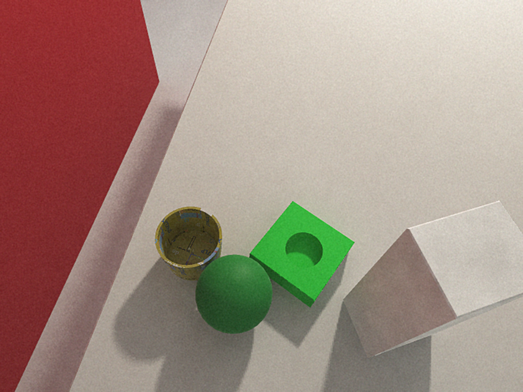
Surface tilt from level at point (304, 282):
0 degrees
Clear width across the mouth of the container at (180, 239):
0.048 meters
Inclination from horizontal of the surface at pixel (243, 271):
23 degrees
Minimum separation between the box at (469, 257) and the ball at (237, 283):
0.062 meters
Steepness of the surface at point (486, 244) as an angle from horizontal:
0 degrees
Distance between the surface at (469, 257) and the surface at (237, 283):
0.147 meters
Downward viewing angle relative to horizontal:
61 degrees
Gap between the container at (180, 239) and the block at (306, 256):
0.024 meters
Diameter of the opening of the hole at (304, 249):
0.032 meters
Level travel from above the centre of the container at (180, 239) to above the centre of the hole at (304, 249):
0.094 meters
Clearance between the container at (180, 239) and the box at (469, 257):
0.107 meters
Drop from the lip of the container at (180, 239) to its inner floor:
0.038 meters
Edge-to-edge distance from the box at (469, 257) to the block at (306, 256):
0.018 meters
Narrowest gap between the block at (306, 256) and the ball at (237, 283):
0.007 meters
